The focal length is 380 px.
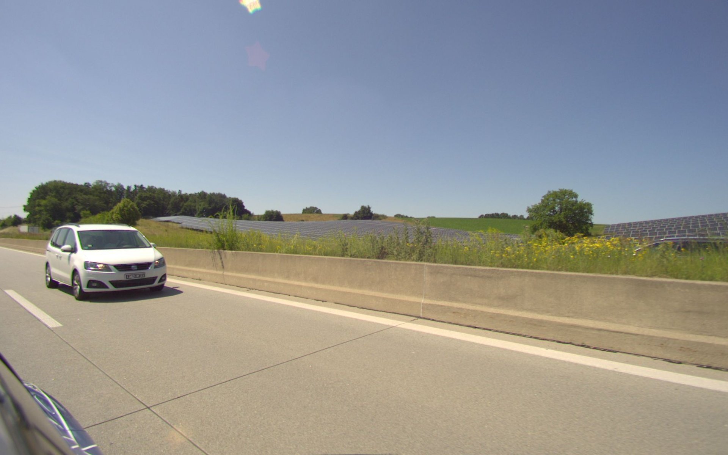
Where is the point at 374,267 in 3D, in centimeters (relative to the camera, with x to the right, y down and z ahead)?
(32, 78, 728)

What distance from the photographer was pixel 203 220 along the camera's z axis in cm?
1126

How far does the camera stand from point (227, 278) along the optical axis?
1056 centimetres

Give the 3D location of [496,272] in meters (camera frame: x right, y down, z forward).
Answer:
(2.08, 0.68, 5.73)

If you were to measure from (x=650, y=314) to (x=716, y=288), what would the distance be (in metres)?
0.67

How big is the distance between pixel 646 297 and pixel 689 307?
397 mm

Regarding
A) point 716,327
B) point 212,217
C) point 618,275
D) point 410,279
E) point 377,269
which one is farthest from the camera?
point 212,217

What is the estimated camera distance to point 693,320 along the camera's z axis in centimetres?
420

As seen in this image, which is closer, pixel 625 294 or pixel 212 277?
pixel 625 294

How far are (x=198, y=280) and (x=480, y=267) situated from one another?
8.87m

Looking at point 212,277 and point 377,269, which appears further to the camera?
point 212,277

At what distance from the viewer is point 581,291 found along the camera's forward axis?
16.3ft

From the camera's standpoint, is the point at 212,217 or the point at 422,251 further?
the point at 212,217

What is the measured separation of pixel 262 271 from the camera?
966 centimetres

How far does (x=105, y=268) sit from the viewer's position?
12142 millimetres

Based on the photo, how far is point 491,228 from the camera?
28.3ft

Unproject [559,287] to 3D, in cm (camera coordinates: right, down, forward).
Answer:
(273, 81, 513)

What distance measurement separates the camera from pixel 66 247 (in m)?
12.0

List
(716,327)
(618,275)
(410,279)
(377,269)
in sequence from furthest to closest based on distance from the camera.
(377,269) > (410,279) > (618,275) > (716,327)

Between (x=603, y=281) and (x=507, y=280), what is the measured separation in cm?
123

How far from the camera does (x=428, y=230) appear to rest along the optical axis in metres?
8.73

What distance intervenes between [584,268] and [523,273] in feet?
2.89

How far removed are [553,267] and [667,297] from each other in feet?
4.77
